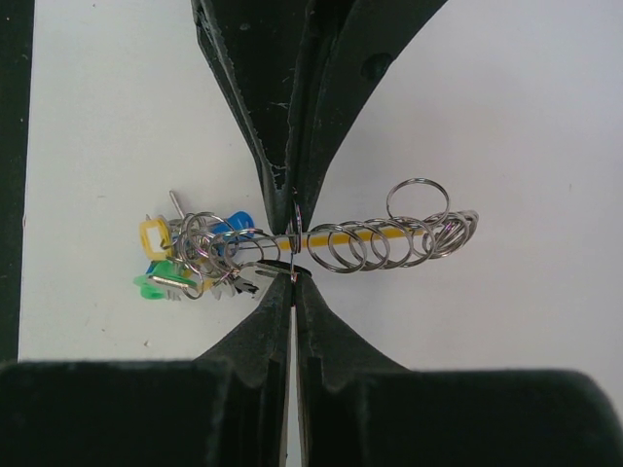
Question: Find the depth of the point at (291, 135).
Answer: 4.5 inches.

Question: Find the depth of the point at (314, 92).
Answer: 4.1 inches.

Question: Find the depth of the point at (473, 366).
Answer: 15.7 inches.

